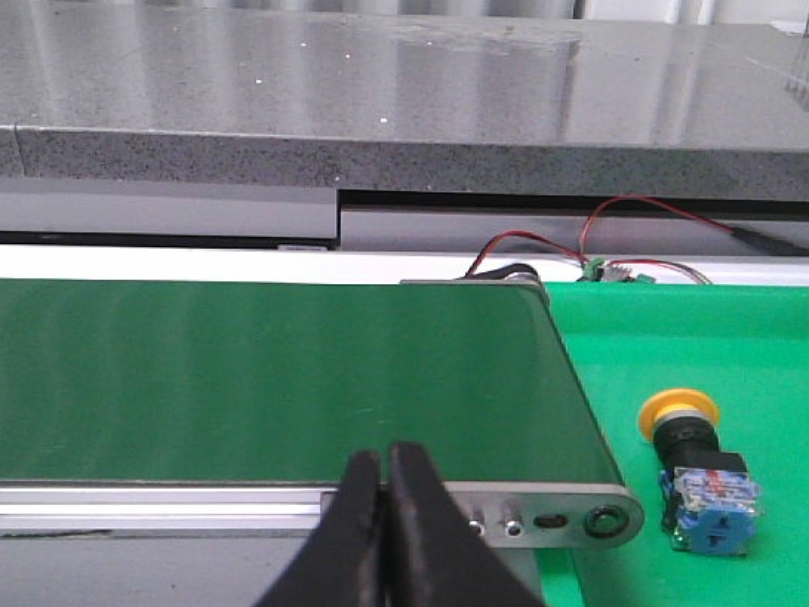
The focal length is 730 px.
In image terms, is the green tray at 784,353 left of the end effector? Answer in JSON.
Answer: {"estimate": false}
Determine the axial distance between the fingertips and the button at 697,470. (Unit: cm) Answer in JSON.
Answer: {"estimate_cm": 18.1}
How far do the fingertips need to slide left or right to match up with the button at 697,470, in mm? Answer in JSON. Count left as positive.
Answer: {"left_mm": -135}
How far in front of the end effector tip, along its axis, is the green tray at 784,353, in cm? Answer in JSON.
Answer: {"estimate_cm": 33.1}
